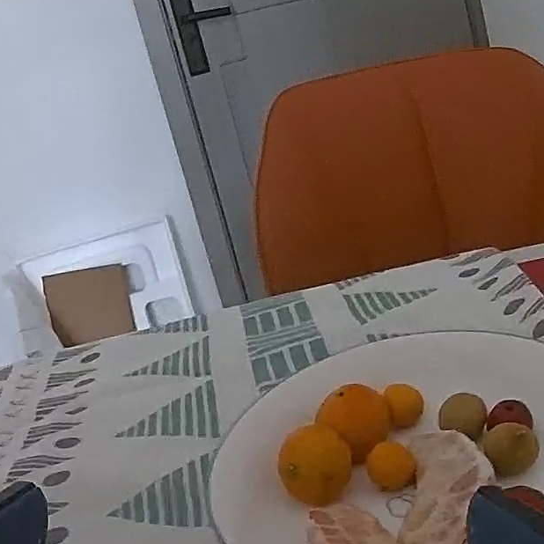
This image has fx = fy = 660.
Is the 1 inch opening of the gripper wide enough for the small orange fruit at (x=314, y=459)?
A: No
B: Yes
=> A
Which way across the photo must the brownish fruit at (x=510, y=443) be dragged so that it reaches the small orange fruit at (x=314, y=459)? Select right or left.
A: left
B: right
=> A
